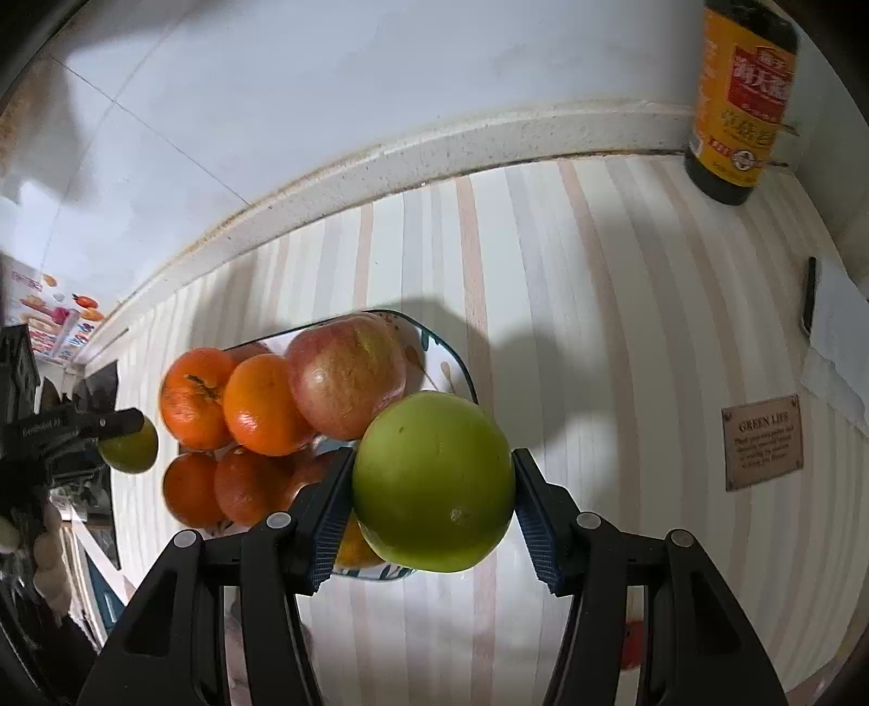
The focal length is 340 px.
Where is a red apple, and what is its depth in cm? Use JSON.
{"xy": [348, 378], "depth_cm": 14.7}
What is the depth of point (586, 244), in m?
0.19
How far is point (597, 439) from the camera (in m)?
0.16
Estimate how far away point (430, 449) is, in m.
0.09
